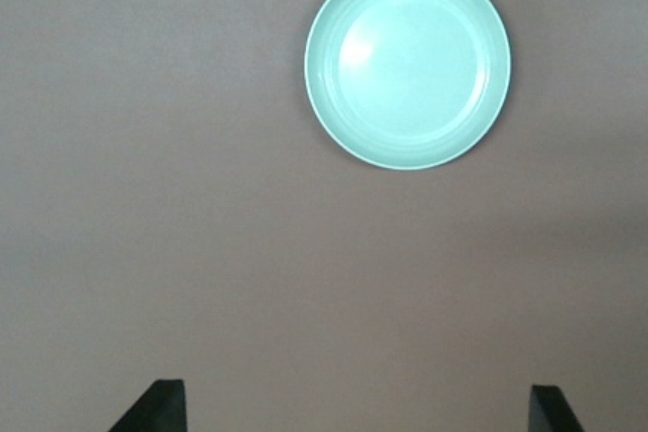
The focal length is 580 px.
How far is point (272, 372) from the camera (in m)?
0.657
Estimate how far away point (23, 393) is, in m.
0.670
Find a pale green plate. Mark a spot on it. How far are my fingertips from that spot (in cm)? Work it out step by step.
Where the fingertips would meet: pixel (359, 413), depth ≈ 16.4 cm
Pale green plate: pixel (407, 51), depth ≈ 57.8 cm
Forward = object depth - fingertip depth = 57.8 - 16.4 = 41.4 cm
Right of the fingertips ≈ 2.1 cm
Down from the fingertips ≈ -20.4 cm
Distance = √(forward² + right² + down²) = √(41.4² + 2.1² + (-20.4)²) = 46.2 cm
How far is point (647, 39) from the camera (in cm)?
57.5
